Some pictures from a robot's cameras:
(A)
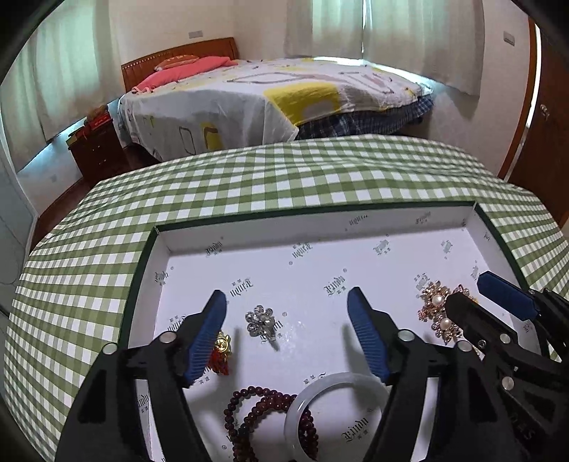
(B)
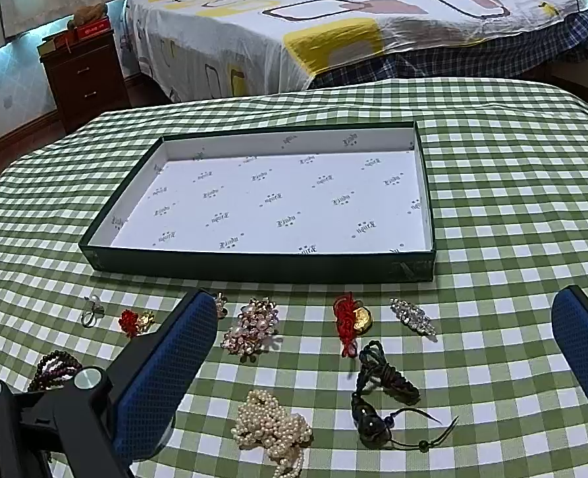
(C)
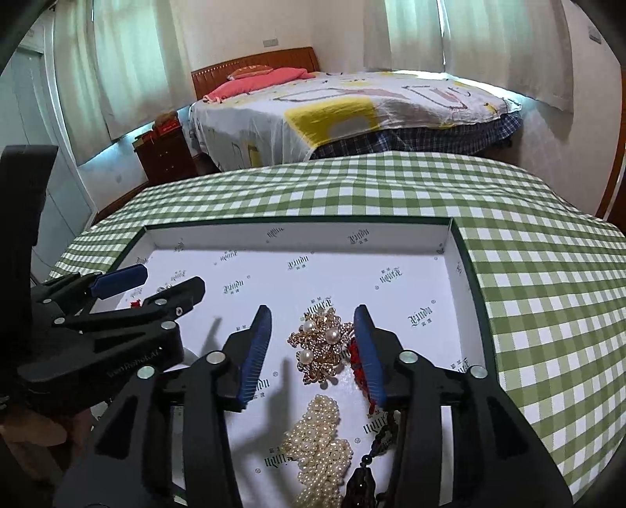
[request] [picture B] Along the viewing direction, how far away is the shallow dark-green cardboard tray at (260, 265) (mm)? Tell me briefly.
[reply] About 323 mm from the camera.
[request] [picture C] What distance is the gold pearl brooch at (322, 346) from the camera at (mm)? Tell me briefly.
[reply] Depth: 136 mm.
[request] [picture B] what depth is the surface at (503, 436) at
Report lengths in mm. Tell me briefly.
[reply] Roughly 205 mm.
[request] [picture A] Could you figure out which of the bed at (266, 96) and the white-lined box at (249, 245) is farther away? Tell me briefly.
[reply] It's the bed.
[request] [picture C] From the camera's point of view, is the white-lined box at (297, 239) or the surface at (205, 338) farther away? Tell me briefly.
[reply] Farther: the white-lined box at (297, 239)
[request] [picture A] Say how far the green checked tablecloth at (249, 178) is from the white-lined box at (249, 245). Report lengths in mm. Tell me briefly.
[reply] Roughly 112 mm in a straight line.
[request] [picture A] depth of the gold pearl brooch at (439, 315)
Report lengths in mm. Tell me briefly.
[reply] Around 129 mm.
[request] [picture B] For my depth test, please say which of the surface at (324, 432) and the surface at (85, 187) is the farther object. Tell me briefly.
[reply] The surface at (85, 187) is the farther one.
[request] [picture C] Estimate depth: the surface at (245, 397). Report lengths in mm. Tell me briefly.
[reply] Estimated at 67 mm.
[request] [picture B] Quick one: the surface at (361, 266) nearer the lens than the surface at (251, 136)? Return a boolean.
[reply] True
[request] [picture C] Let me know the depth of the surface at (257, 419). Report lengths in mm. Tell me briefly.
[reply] I'd say 116 mm.
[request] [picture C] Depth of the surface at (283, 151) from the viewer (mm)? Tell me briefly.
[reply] About 442 mm from the camera.
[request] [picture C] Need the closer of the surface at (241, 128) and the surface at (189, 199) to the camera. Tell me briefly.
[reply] The surface at (189, 199) is closer.
